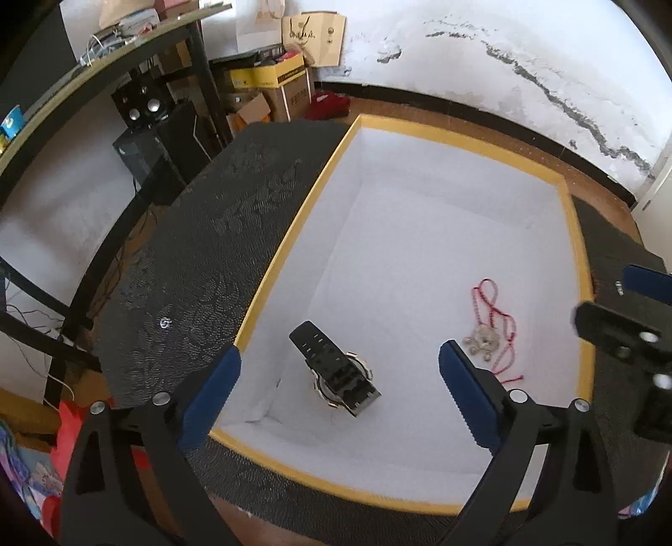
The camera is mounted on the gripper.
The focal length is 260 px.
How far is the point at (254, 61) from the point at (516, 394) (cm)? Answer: 115
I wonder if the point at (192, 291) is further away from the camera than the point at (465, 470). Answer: Yes.
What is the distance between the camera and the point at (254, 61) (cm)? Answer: 72
